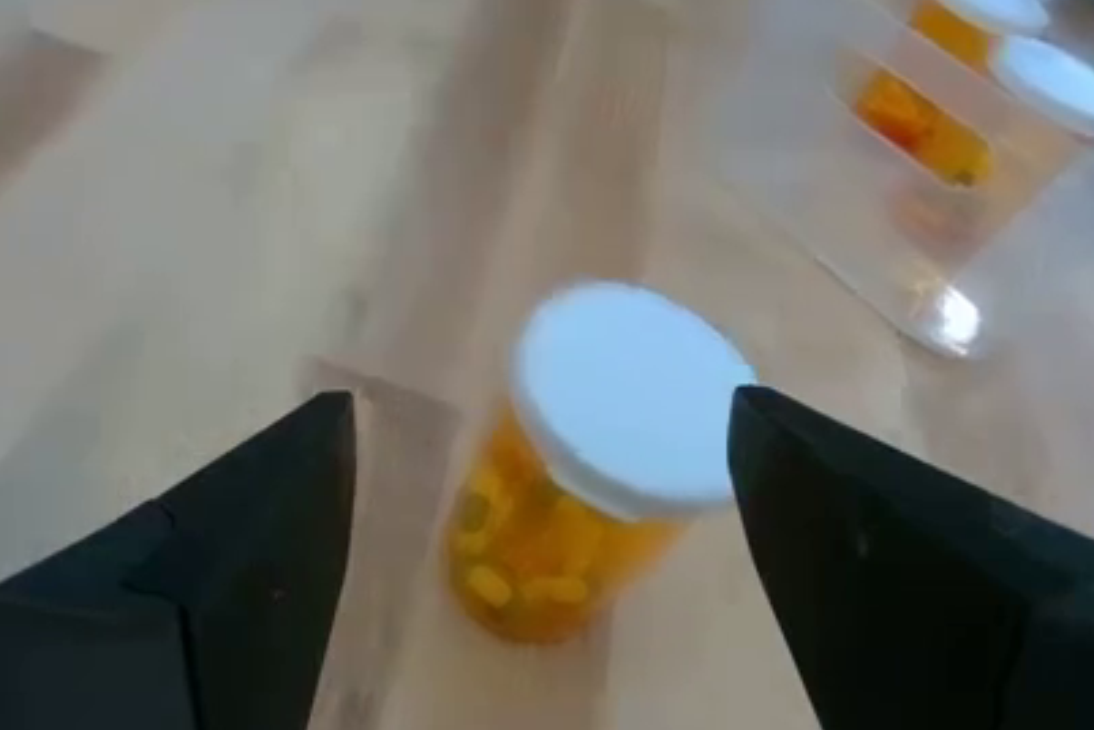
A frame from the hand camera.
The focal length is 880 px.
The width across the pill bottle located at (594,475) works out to 39 mm.
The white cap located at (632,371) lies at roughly 155 mm from the camera.
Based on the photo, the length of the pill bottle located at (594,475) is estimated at 76 mm.
